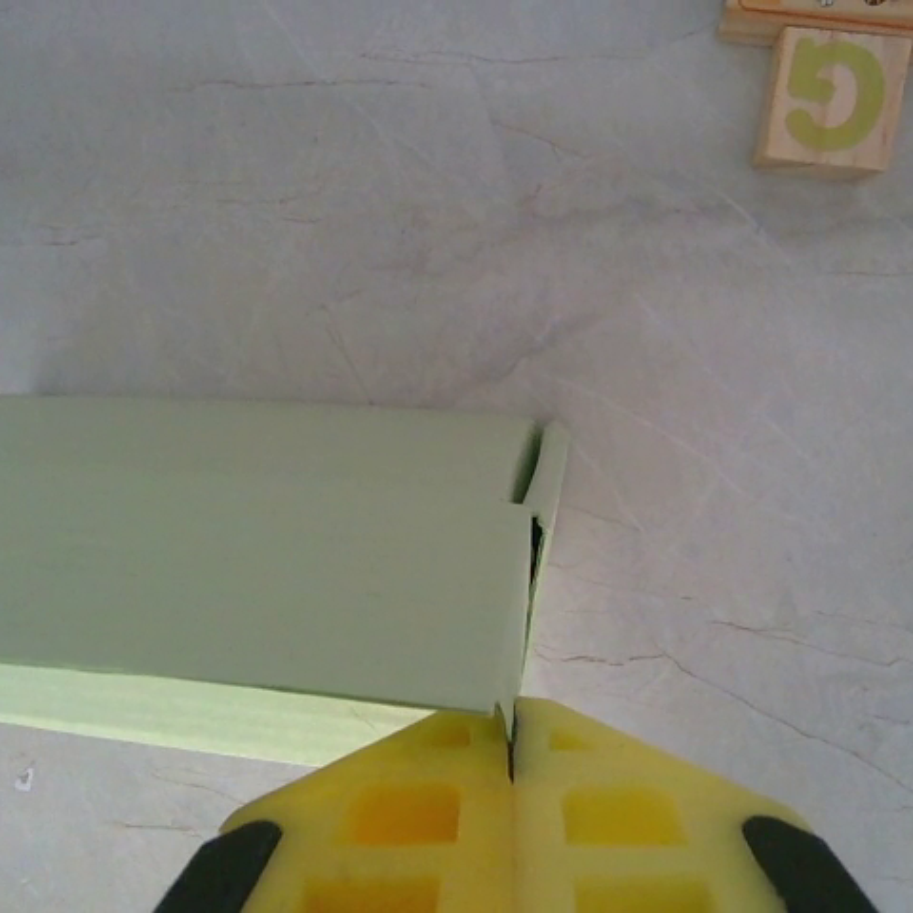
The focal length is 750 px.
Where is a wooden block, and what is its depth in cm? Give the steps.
Location: (837, 80)
Opposite edges: (768, 91), (898, 114)
Span in pixels = √((898 - 768)² + (114 - 91)²) = 132 px
Physical span ≈ 3.0 cm
Distance from the camera = focal length · physical span / span in pixels = 750 · 3.0 / 132 = 17.0 cm
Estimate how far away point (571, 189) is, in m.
0.198
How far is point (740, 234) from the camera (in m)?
0.194
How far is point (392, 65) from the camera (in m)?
0.200
